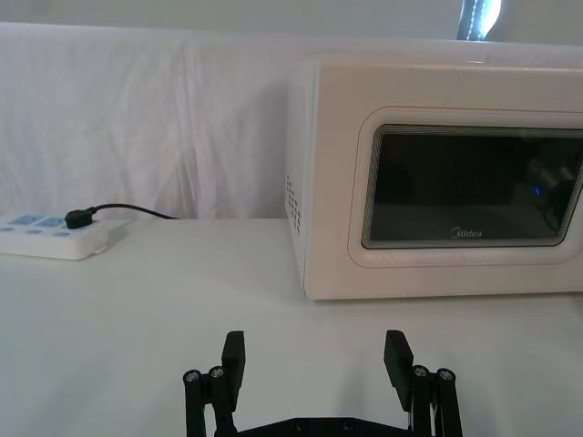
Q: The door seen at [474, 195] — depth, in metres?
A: I'd estimate 0.362 m.
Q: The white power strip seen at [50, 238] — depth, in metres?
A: I'd estimate 0.465 m.
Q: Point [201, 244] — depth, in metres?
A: I'd estimate 0.527 m.
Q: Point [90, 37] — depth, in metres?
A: I'd estimate 0.578 m.
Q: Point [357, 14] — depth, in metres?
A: I'd estimate 0.816 m.
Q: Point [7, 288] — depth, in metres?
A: I'd estimate 0.405 m.
